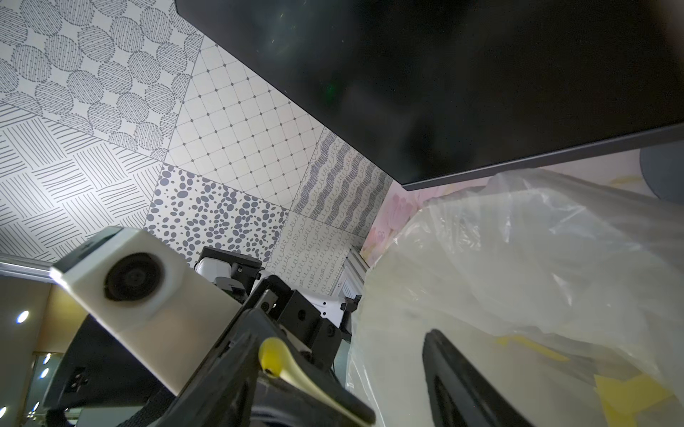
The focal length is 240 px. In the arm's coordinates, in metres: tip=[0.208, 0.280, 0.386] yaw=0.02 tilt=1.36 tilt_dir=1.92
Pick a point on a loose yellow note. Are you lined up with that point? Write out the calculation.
Loose yellow note: pixel (275, 356)
Where the gripper would land if lowered vertically: (617, 401)
Error right in the picture ≈ -0.018 m
Error up in the picture ≈ -0.003 m
Picture right, in the arm's axes = (cos(yaw), sin(yaw)) = (cos(0.02), sin(0.02)) = (1.000, 0.020)
Picture up, in the arm's axes = (-sin(yaw), cos(yaw)) = (-0.020, 1.000)
Move = error right · picture right + error up · picture up = -0.018 · (1.000, 0.020) + (-0.003) · (-0.020, 1.000) = (-0.018, -0.003) m
New position = tip + move = (0.208, 0.280) + (-0.018, -0.003) = (0.190, 0.277) m
Distance to move = √((-0.018)² + (-0.003)²) = 0.018 m
Lined up (within 0.02 m)? 0.018 < 0.02, so yes
